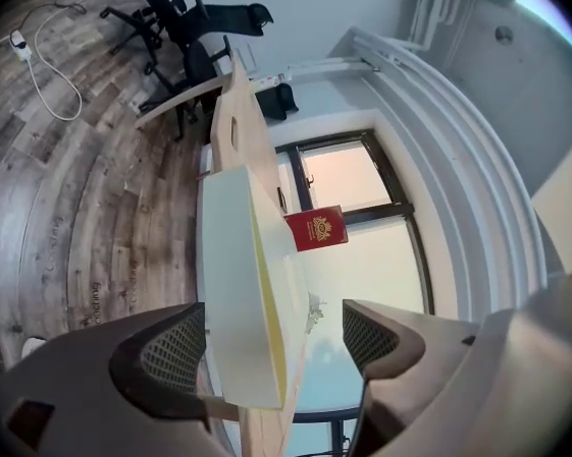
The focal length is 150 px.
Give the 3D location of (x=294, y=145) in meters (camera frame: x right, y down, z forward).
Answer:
(0.089, -0.856, 1.465)

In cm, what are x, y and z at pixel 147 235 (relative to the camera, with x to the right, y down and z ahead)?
(-77.4, 4.0, 68.0)

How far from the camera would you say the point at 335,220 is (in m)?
0.66

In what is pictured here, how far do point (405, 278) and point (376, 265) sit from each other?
0.910 ft

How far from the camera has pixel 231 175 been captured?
15.4 centimetres

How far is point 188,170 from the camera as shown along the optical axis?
1.11m

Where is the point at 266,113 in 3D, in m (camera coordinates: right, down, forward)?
(-0.155, -0.983, 1.127)

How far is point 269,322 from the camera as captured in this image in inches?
4.52

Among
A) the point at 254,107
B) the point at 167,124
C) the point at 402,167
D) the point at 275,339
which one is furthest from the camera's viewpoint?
the point at 402,167

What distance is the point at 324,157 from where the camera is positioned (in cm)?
149.4

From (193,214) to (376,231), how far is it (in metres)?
1.53

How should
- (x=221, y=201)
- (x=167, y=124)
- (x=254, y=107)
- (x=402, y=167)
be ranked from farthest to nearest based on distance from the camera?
(x=402, y=167)
(x=167, y=124)
(x=254, y=107)
(x=221, y=201)

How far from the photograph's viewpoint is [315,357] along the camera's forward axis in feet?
3.31

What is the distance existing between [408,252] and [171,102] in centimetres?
194.0

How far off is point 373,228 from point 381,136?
934 mm

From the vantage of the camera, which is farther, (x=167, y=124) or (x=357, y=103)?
(x=357, y=103)

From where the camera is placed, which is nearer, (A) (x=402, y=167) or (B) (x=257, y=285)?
(B) (x=257, y=285)

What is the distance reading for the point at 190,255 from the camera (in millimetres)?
1003

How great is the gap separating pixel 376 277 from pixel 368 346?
1.30 m

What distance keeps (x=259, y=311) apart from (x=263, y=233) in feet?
0.23

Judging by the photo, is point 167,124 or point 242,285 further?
point 167,124

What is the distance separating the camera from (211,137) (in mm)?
224

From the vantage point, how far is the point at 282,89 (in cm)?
116.7
